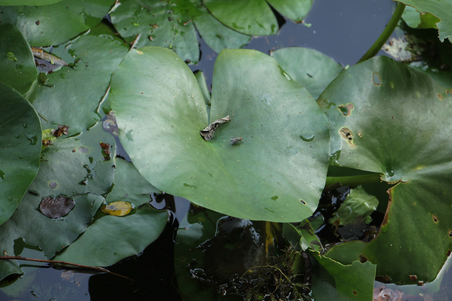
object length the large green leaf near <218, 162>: 23.1 centimeters
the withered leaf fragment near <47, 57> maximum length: 5.2 centimeters
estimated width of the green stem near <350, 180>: 1.2 centimeters
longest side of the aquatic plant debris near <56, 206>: 4.0 centimeters
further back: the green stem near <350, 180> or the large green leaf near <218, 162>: the green stem
